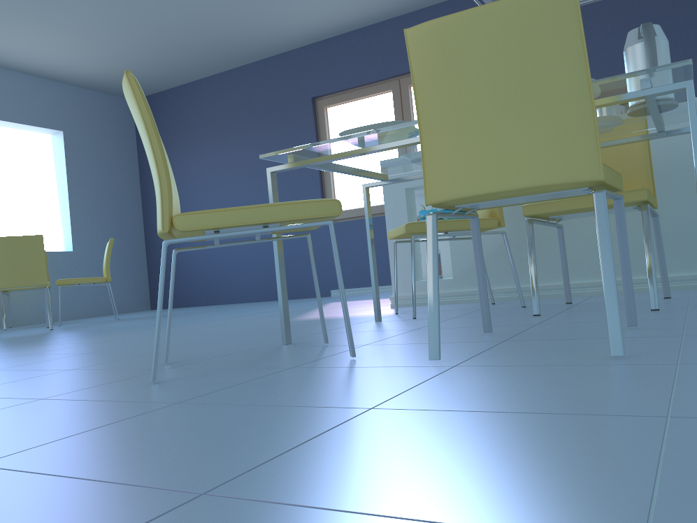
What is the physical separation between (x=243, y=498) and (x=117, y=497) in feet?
0.45

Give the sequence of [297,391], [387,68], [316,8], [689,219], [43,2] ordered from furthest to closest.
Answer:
[387,68], [316,8], [43,2], [689,219], [297,391]

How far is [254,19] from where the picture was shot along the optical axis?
543 cm

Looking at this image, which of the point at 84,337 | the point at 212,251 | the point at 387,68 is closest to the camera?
the point at 84,337

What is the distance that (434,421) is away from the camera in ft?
2.62

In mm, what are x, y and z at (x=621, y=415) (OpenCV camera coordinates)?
(326, 184, 743)

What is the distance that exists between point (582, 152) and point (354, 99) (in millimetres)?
4958

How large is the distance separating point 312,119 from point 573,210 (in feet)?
14.5

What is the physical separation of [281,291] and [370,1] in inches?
161

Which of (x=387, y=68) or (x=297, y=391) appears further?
(x=387, y=68)

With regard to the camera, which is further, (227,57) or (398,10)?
(227,57)

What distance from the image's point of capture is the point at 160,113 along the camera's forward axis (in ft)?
23.4

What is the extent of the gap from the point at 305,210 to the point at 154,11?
14.4ft

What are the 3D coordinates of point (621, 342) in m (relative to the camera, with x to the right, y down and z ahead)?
(0.50, 0.15, 1.12)

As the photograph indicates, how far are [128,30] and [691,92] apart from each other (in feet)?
16.8

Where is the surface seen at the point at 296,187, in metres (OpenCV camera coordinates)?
(-0.53, -0.75, 6.24)

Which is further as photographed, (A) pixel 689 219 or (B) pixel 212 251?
(B) pixel 212 251

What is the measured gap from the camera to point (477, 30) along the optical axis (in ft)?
3.98

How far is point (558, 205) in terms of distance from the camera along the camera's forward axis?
6.66 feet

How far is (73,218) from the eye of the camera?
21.4 ft

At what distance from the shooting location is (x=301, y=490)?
1.92 feet

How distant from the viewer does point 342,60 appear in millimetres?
5933

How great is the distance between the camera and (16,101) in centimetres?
608
